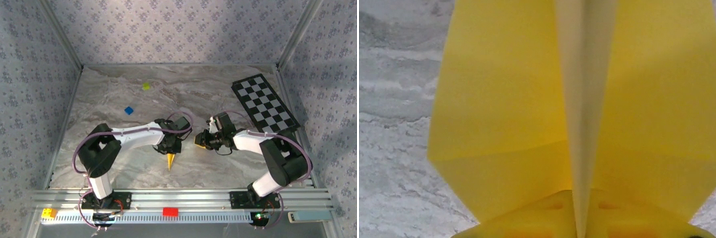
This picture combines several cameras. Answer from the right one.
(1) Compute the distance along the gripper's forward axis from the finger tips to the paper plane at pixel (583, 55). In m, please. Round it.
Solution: About 0.02 m
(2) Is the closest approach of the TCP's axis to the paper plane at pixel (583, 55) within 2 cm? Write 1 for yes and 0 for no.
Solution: 0
